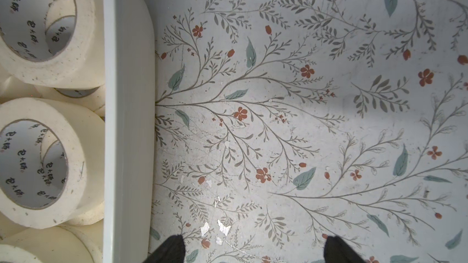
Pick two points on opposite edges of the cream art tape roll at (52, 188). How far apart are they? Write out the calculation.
Actual size ≈ 11.1 cm
Edge pixels: (52, 100), (52, 225)
Size in pixels = 225 − 100 = 125 px
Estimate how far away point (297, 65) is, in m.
0.216
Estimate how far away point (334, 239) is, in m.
0.089
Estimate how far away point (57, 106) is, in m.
0.173
